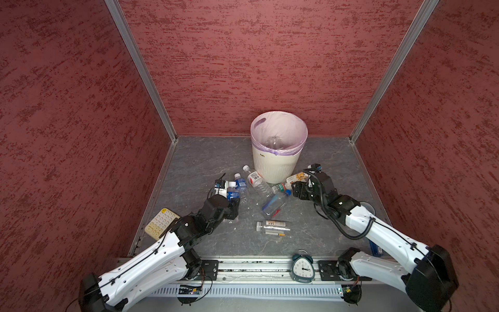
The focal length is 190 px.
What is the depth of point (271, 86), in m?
0.98
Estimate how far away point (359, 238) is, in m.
0.49
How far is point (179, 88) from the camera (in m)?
1.00
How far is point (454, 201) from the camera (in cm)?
63.7
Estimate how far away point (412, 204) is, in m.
0.81
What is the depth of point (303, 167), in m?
1.10
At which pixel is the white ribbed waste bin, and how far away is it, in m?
(271, 168), 0.899 m
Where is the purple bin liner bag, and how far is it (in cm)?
(277, 132), 103.9 cm
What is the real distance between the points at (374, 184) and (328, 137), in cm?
39.0
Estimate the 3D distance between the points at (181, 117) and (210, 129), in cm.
19.3
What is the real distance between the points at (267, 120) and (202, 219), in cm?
58.9
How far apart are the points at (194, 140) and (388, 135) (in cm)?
111.0
